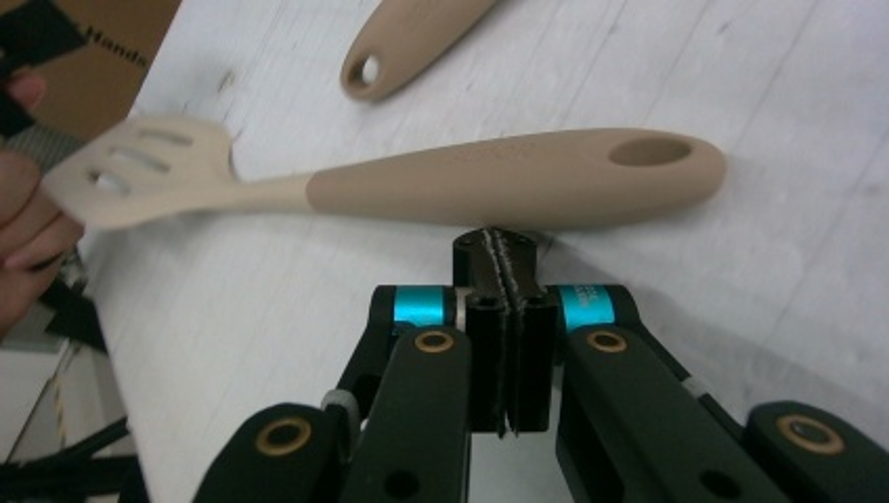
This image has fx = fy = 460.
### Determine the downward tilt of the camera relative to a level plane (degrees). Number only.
48

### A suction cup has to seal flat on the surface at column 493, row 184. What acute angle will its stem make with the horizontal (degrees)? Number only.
70

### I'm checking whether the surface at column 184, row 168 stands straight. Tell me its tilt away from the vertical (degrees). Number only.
55

